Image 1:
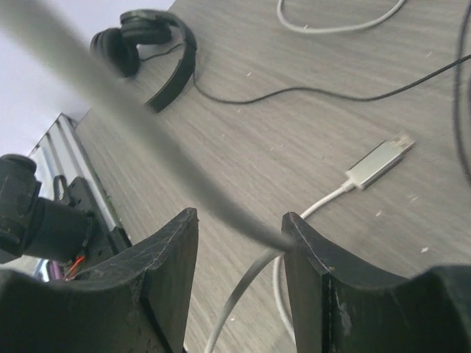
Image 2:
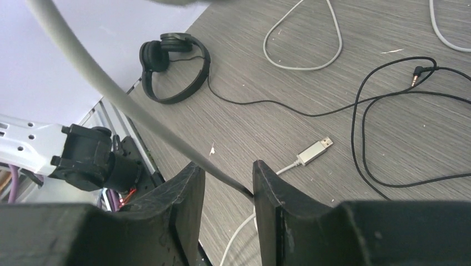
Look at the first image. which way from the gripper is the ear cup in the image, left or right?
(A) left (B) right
(A) left

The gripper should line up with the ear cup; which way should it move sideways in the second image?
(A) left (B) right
(A) left

